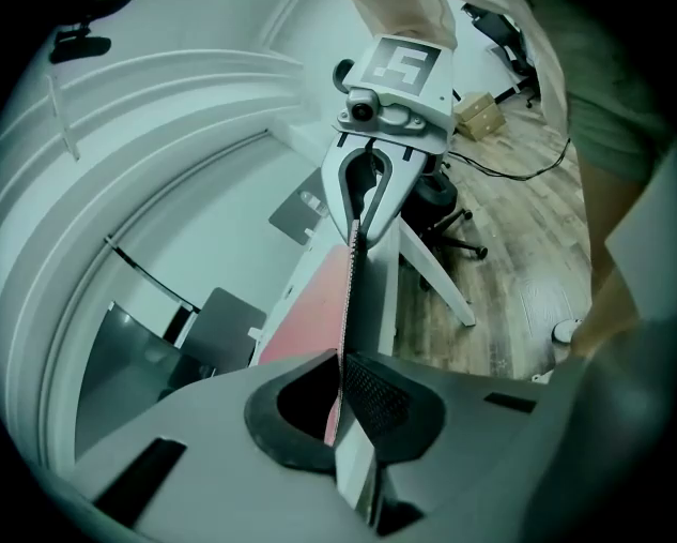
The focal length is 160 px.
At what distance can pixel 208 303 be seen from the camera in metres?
0.49

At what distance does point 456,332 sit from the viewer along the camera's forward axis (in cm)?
69.3

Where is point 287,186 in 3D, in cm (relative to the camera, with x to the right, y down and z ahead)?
(-45.3, -74.5, 129.6)

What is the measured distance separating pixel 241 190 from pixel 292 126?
987 millimetres

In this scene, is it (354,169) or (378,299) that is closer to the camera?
(354,169)

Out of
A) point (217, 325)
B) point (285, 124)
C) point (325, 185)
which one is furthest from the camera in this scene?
point (285, 124)

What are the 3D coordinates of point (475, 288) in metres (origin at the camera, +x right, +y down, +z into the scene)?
(0.743, 0.094, 0.723)

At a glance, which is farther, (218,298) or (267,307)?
(267,307)

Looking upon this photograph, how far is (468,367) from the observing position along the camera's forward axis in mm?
549

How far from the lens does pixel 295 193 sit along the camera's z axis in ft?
3.07

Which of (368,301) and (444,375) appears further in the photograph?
(368,301)

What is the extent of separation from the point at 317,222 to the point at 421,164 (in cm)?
90.5

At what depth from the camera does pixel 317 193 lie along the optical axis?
1.05m

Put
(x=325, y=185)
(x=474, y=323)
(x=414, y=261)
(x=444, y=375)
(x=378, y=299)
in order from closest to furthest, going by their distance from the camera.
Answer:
(x=444, y=375) < (x=325, y=185) < (x=378, y=299) < (x=414, y=261) < (x=474, y=323)

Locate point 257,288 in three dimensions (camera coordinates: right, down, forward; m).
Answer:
(-0.477, 0.101, 0.890)

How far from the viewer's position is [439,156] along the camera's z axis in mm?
109

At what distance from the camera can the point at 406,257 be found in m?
0.43

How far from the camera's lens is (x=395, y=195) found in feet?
0.40

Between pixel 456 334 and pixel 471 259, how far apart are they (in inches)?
18.32

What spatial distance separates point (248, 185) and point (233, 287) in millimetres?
803

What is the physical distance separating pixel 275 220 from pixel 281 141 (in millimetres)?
1387

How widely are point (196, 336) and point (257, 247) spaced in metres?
0.66

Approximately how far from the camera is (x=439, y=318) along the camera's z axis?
816mm
